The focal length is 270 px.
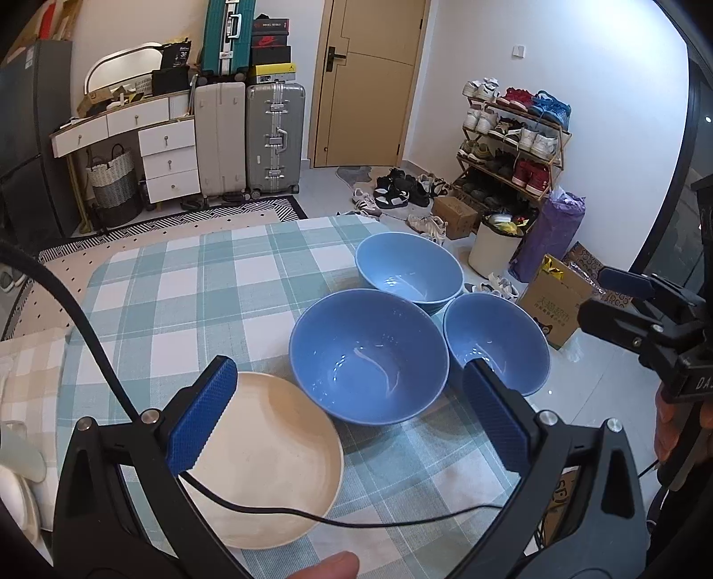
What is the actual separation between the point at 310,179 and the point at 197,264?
225.0 centimetres

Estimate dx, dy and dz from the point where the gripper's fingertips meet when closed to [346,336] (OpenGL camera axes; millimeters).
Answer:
(-1, -57, -311)

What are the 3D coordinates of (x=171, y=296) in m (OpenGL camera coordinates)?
(-0.387, -0.038, -0.511)

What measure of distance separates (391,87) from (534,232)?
2.21 meters

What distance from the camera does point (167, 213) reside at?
1858 mm

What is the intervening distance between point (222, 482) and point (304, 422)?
152mm

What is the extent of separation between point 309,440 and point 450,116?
118.19 inches

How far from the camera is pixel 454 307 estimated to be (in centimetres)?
44.7

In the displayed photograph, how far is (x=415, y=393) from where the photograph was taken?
13.83 inches

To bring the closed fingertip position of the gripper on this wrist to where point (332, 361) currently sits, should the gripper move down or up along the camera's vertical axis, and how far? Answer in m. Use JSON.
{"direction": "down", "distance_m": 0.093}

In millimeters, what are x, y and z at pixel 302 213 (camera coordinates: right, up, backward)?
(-343, 508, -2042)

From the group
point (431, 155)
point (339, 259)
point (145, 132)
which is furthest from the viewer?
point (431, 155)

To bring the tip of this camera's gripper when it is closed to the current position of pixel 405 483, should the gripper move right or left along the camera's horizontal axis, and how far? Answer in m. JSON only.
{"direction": "right", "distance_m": 0.083}

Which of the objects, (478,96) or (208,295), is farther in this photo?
(478,96)

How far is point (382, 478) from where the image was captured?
1.019ft

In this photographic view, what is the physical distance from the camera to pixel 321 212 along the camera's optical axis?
210.4 centimetres

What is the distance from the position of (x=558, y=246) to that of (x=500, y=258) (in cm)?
49.4

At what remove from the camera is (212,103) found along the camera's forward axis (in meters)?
1.49

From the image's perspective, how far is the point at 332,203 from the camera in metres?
2.26

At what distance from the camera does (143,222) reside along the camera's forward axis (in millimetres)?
1734

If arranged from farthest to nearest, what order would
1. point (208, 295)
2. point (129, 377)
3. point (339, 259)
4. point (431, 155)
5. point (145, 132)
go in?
point (431, 155) → point (145, 132) → point (339, 259) → point (208, 295) → point (129, 377)

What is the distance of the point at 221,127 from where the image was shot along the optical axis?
1.65 m

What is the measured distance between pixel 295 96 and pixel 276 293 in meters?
1.85

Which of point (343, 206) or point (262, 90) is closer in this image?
point (262, 90)

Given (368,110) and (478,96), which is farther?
(368,110)

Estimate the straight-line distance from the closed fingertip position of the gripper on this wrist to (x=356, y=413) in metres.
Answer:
0.26

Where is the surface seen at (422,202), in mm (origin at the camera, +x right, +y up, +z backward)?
(685, 701, -2366)
